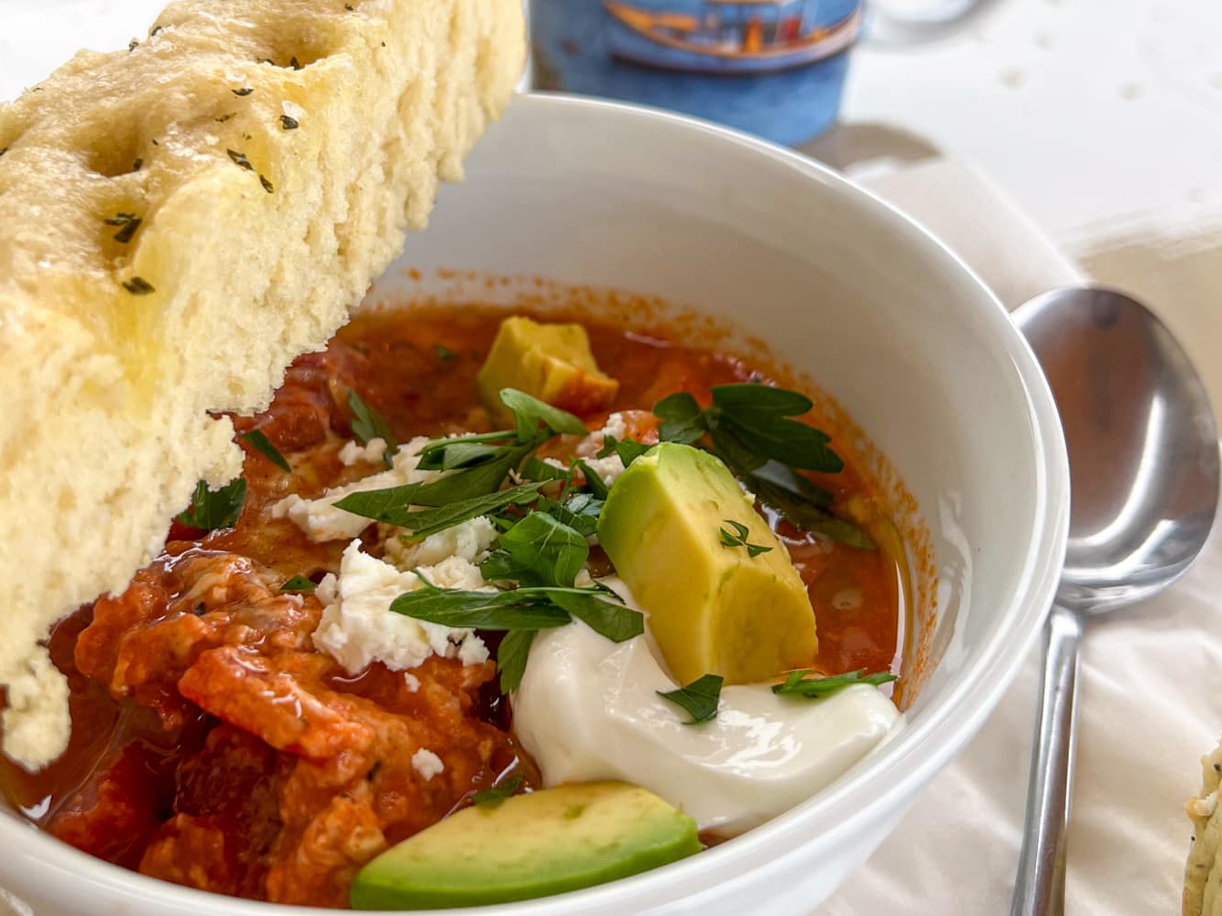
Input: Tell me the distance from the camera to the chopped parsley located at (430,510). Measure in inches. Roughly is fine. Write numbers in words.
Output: Thirteen inches
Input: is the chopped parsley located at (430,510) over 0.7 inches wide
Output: No
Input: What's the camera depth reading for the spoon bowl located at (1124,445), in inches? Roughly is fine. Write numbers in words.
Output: Fifteen inches
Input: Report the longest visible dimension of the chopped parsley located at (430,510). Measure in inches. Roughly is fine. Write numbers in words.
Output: One inch
